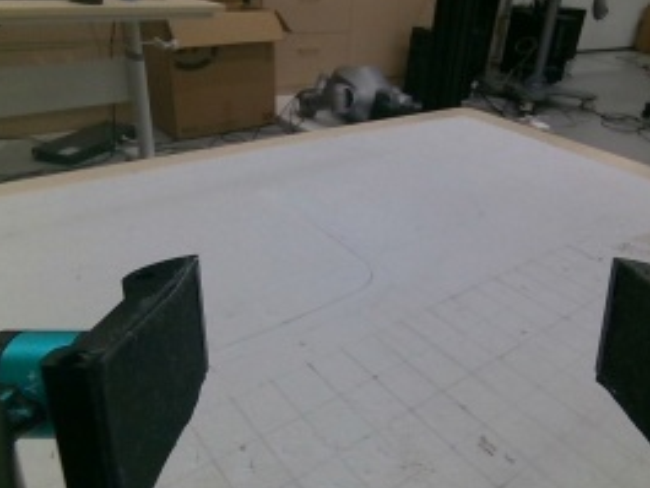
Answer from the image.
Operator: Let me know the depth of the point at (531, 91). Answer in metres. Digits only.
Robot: 3.3
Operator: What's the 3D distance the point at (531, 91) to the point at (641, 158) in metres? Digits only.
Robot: 1.0
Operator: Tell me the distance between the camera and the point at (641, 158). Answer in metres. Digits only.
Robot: 2.6
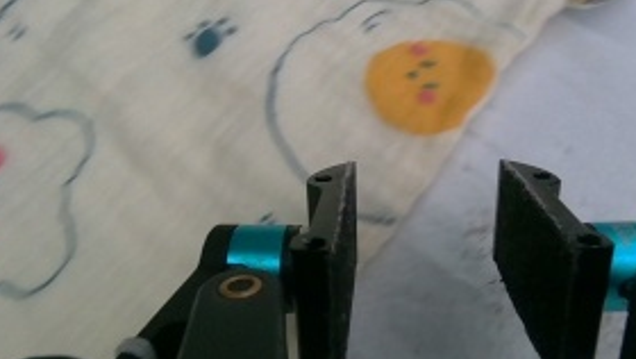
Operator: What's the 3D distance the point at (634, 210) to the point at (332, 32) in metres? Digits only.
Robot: 0.1
